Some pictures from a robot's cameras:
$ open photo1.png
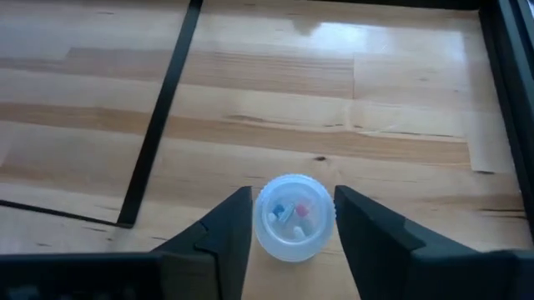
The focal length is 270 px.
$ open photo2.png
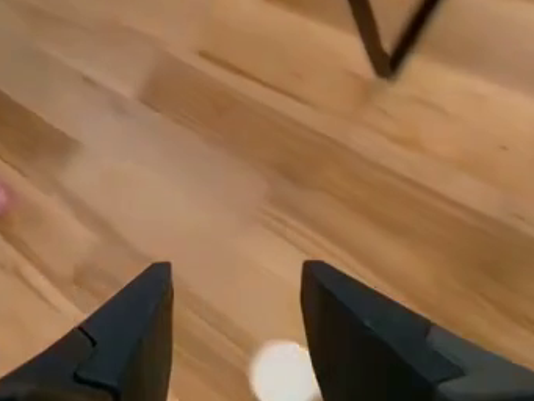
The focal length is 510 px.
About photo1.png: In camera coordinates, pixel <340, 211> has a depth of 0.097 metres.
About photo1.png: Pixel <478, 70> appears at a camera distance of 0.205 metres.
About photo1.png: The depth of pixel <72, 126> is 0.196 metres.
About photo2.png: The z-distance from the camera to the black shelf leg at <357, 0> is 0.214 metres.
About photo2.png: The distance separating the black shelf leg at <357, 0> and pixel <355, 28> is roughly 0.084 metres.
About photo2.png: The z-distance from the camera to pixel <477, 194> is 0.256 metres.
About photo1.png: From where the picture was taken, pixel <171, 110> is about 0.199 metres away.
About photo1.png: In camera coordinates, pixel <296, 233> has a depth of 0.100 metres.
